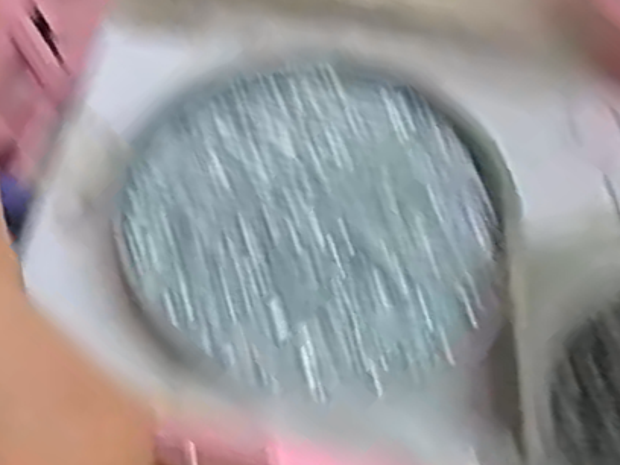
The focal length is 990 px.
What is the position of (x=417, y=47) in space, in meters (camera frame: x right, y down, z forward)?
(0.043, -0.075, 0.408)

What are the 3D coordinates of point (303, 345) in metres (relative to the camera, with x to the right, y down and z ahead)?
(-0.002, 0.036, 0.315)

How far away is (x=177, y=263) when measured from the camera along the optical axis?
331 millimetres

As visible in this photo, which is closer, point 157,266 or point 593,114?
point 157,266

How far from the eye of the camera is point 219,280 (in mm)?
330

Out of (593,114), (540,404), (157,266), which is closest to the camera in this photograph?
(540,404)

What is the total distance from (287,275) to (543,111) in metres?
0.128

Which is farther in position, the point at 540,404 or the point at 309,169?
the point at 309,169

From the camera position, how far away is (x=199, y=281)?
329 millimetres

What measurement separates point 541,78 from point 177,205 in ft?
0.517

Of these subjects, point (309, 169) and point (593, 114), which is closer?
point (309, 169)

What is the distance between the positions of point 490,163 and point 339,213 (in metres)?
0.061

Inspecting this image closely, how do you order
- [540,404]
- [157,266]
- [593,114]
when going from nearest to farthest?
[540,404] → [157,266] → [593,114]

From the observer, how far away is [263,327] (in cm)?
32.1

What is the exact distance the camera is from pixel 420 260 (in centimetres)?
33.7

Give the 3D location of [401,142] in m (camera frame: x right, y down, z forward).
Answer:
(0.033, -0.033, 0.363)

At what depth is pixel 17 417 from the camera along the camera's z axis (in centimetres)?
20.2

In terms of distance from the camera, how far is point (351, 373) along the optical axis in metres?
0.314

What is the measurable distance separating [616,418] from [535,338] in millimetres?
34

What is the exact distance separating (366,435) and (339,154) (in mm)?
106

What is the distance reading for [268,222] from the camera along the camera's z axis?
0.340 meters

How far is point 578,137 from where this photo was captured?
0.388 metres

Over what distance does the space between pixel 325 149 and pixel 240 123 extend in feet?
0.111
